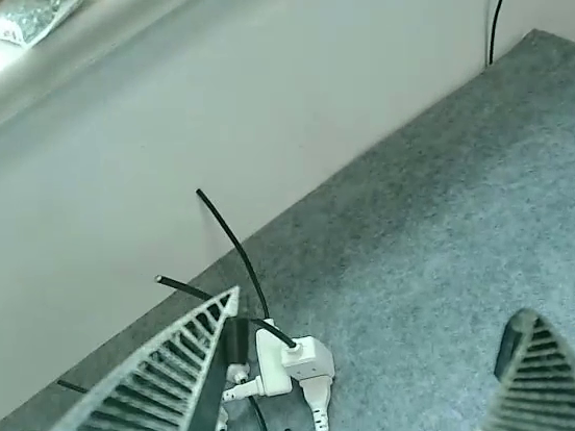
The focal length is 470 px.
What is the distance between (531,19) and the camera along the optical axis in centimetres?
49.4

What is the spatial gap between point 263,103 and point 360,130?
12.3 centimetres

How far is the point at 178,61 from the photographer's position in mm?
334

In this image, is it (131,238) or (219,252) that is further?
(219,252)

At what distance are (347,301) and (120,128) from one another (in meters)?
0.232

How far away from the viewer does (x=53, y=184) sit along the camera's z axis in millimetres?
345

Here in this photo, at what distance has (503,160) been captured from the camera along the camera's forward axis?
1.415 ft

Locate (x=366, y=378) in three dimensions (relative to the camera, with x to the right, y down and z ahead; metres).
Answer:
(0.060, 0.125, 0.365)

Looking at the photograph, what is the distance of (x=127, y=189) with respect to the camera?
0.379 metres

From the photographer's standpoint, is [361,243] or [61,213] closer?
[61,213]

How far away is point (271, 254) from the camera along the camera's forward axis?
0.469 meters

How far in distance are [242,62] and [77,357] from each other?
0.329 metres

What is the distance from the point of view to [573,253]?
36.1cm

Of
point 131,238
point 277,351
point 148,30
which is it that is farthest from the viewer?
point 131,238

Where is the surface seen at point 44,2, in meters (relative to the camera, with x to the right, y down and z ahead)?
(-0.145, -0.127, 0.276)

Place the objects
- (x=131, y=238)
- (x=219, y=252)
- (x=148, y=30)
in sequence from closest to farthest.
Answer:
1. (x=148, y=30)
2. (x=131, y=238)
3. (x=219, y=252)

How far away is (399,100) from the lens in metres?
0.472

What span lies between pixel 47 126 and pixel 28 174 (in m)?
0.041

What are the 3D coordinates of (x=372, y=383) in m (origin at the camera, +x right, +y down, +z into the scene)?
(0.064, 0.128, 0.361)

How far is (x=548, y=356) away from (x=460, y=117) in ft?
1.393

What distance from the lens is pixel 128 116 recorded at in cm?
34.0

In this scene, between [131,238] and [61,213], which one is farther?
[131,238]

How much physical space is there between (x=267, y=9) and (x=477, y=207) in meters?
0.242
